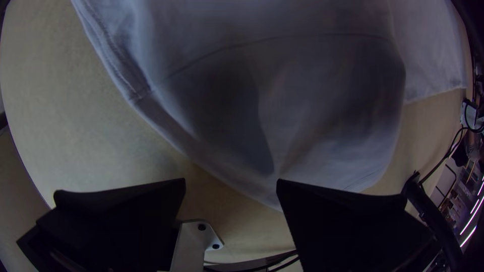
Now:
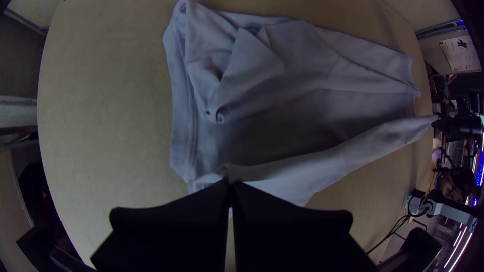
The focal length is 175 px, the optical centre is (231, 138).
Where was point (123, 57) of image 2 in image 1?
out of view
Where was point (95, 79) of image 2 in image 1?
out of view
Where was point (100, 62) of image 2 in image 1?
out of view
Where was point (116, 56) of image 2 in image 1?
out of view
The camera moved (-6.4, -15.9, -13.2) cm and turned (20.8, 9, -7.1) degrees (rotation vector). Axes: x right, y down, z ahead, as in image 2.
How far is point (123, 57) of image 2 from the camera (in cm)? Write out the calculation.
Match in image 1: out of view, so can't triangulate
Estimated depth ~ 18.5 cm
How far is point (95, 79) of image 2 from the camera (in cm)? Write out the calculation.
Match in image 1: out of view, so can't triangulate
Estimated depth ~ 18.1 cm
